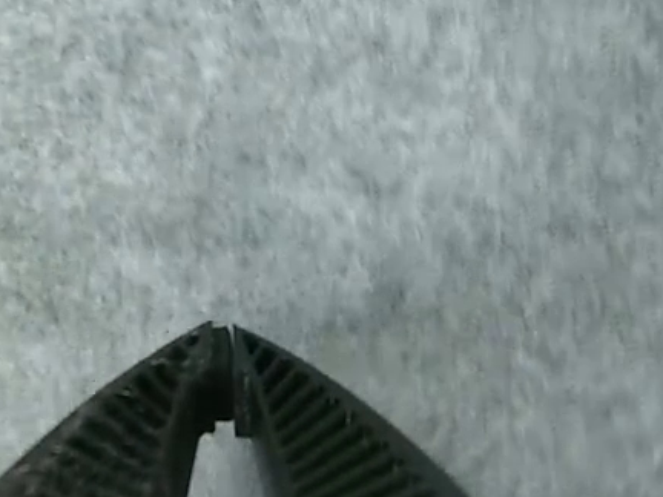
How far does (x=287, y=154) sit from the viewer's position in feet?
0.505

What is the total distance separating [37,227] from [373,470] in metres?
0.096

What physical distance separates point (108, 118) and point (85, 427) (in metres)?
0.078

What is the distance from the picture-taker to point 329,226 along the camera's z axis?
0.502 ft

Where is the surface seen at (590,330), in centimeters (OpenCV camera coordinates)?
(5.4, 1.7, 15.2)

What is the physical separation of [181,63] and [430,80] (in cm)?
5.5

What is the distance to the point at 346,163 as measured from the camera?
154 millimetres

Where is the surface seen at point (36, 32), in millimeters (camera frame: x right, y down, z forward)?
(-67, -49, 155)

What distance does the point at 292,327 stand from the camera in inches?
5.97

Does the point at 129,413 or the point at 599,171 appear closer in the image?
the point at 129,413

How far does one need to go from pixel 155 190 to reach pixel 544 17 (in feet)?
0.307

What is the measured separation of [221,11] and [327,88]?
30mm

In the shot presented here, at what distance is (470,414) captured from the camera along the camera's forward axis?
150 millimetres

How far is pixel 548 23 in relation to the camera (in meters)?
0.157

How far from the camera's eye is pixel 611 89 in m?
0.156

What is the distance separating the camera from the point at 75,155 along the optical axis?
153mm

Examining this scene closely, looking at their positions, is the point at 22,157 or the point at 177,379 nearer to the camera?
the point at 177,379

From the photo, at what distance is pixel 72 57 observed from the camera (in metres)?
0.154

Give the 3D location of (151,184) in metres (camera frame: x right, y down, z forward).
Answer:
(-0.040, -0.014, 0.153)

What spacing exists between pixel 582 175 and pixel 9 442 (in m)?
0.137

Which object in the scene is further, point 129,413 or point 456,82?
point 456,82
